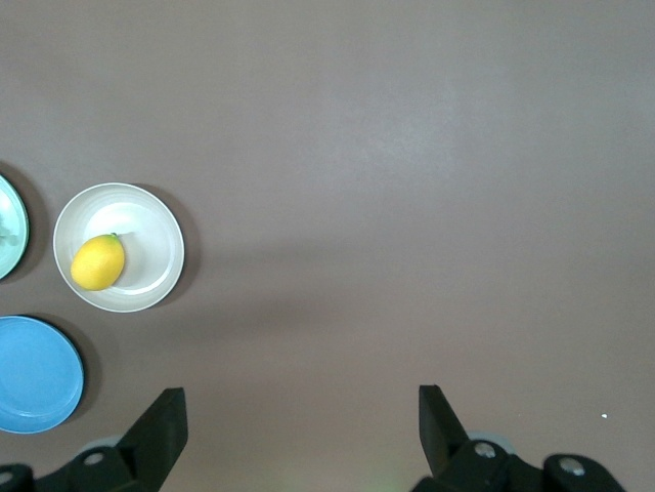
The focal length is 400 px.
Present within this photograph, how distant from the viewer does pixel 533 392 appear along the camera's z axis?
2.130 ft

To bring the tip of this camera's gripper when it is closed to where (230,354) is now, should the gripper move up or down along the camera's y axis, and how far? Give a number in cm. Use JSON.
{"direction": "down", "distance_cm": 11.3}

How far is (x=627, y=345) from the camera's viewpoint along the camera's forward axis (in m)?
0.637

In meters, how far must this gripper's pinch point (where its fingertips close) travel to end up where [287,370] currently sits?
0.507

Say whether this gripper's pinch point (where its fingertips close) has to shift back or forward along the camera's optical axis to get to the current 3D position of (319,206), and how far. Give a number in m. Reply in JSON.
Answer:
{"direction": "forward", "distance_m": 0.445}

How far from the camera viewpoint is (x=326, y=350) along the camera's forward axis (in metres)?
0.642

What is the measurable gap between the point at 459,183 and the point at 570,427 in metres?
0.453

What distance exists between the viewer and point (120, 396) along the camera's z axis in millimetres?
657

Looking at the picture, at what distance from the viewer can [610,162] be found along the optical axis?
23.44 inches

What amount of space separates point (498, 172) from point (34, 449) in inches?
35.11

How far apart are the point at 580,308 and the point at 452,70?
16.64 inches

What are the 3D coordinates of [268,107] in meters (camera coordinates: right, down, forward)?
(-0.091, -0.209, 0.589)

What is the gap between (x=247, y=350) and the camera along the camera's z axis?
0.643 metres

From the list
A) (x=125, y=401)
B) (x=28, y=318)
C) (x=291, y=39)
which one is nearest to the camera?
(x=291, y=39)

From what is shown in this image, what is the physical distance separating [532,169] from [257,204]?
1.387 feet

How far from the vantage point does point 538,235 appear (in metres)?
0.612

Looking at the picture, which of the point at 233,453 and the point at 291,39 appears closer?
the point at 291,39

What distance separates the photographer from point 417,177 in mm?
602

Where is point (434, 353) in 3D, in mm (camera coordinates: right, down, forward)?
(169, 171, 641)

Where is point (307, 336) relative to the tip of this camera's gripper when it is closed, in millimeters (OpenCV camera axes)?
(-25, 83, 475)

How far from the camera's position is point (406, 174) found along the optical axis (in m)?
0.601

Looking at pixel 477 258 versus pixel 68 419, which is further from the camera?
pixel 68 419

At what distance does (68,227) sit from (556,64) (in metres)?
0.772

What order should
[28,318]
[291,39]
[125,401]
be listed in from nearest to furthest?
1. [291,39]
2. [28,318]
3. [125,401]

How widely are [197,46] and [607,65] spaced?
1.979 feet

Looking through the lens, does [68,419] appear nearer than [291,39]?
No

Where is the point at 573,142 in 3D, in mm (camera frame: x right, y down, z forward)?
(367, -158, 592)
